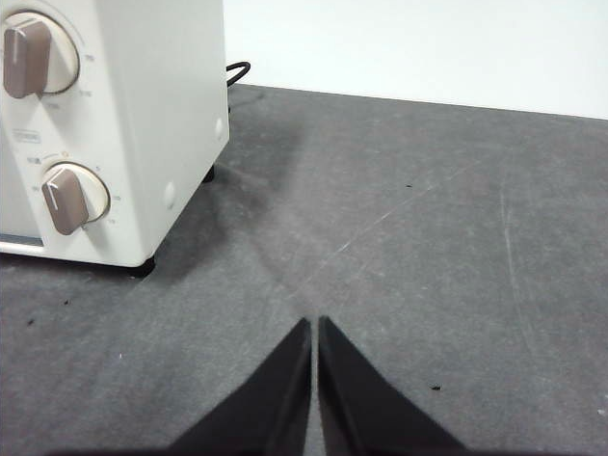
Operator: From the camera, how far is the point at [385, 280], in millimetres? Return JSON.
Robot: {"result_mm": 319}
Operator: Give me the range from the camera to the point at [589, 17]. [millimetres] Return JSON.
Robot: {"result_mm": 581}
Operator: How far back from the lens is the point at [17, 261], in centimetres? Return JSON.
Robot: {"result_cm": 31.0}
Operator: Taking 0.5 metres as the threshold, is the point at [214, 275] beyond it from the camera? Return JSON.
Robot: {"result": false}
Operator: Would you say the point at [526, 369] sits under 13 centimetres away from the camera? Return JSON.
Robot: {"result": false}
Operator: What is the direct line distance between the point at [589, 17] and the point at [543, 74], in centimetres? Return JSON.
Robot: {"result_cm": 8.7}
